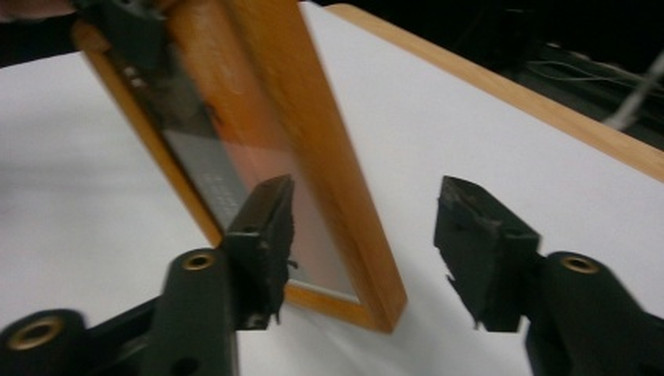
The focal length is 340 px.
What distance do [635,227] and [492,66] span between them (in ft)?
5.344

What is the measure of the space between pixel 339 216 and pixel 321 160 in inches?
0.94

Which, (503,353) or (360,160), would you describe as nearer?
(503,353)

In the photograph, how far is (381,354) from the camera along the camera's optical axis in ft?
0.667

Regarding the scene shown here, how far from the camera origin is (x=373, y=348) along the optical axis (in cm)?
20.5

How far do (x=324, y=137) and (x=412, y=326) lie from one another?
0.150 metres

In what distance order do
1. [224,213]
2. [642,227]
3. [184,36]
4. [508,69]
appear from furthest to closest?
[508,69]
[642,227]
[224,213]
[184,36]

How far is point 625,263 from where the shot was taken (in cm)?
25.0

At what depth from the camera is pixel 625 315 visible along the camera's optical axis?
0.175 ft

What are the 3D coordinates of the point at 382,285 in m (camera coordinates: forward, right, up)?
(0.155, 0.023, -0.045)

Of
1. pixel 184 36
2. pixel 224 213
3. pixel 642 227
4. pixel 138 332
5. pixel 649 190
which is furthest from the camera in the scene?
pixel 649 190

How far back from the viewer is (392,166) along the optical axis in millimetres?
317

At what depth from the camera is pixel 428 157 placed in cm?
32.8

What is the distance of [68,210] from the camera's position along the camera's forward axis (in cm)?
27.0

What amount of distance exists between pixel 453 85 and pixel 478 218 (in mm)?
392

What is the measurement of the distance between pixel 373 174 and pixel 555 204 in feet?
0.514

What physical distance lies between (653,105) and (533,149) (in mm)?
1811

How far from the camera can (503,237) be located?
69 mm

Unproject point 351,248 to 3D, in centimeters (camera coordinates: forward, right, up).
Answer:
(13.9, 0.8, -2.5)

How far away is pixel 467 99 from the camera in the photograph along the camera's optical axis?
40.3 centimetres

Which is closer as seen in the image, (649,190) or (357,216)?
(357,216)

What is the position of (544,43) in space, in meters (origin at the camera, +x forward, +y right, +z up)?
(1.884, 1.187, 0.806)

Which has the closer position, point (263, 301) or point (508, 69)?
point (263, 301)
